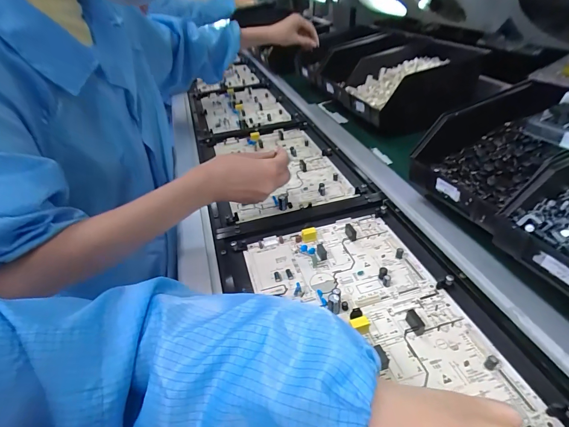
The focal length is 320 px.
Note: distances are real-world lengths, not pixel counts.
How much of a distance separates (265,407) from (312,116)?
2.313 feet

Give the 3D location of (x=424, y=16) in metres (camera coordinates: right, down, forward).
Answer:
(0.318, -0.448, 0.730)

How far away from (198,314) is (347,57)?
742 mm

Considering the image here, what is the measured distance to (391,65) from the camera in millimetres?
706

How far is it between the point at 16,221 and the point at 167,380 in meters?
0.230

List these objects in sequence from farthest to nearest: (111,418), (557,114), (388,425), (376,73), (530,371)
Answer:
(376,73) > (557,114) > (530,371) > (111,418) > (388,425)

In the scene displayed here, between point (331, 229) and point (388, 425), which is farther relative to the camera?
point (331, 229)

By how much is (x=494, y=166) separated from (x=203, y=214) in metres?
0.402

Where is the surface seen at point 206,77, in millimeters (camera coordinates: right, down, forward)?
(-201, -352, 833)

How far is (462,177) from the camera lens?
45.5 centimetres

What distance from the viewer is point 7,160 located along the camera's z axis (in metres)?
0.325

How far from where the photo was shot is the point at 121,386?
0.231 metres

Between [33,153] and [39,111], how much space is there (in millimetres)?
54

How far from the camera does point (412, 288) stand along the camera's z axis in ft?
1.192

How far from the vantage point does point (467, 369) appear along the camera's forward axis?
290 millimetres

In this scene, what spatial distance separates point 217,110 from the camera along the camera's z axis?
831 millimetres

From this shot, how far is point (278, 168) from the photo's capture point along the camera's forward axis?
1.433 feet

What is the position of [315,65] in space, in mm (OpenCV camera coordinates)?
(86, -417, 906)

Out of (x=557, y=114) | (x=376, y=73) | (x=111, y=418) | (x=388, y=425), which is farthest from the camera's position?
(x=376, y=73)

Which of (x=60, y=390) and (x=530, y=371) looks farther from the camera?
(x=530, y=371)

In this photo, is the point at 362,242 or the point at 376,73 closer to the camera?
the point at 362,242

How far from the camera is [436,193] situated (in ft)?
1.382

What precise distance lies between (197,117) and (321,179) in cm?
45.3
